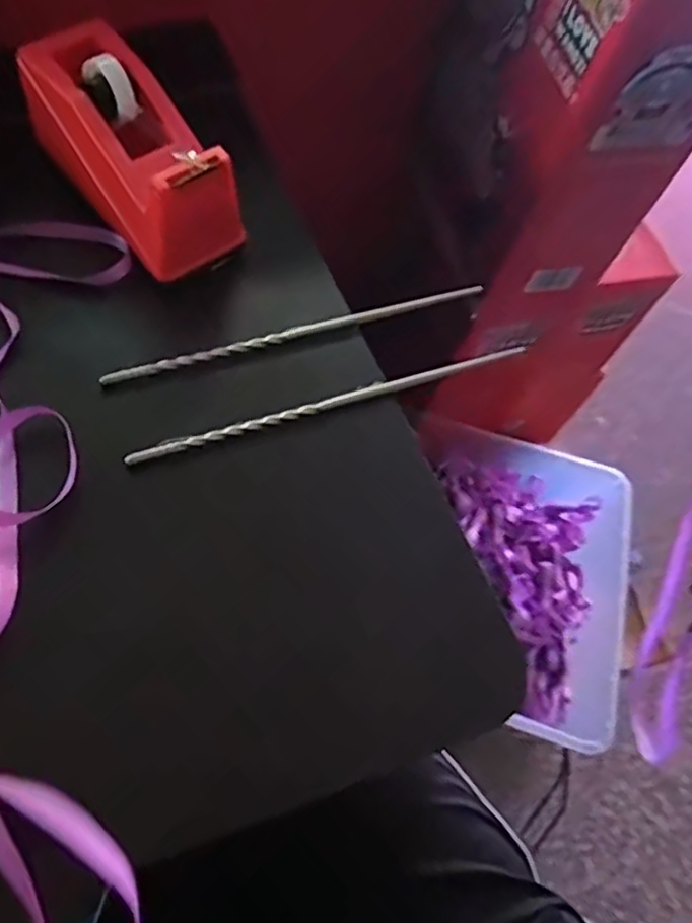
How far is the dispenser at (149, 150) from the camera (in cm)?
39.6
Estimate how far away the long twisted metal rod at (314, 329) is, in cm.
38.6
